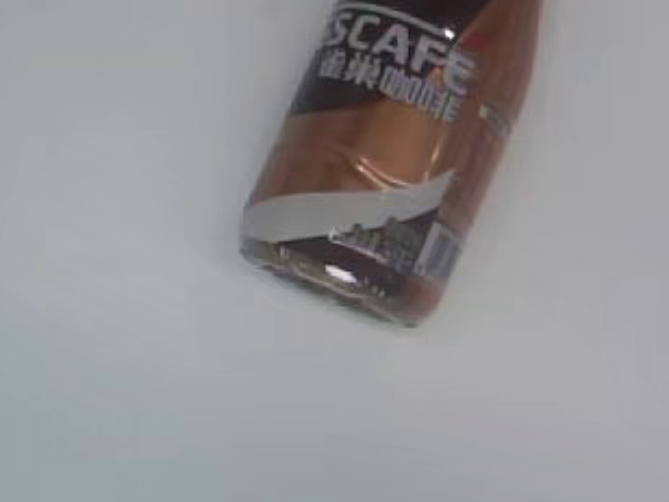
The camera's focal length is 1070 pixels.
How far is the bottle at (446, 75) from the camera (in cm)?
28.0
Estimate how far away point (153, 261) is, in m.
0.31
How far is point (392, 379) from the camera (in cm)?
31.9
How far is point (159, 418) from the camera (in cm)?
31.2
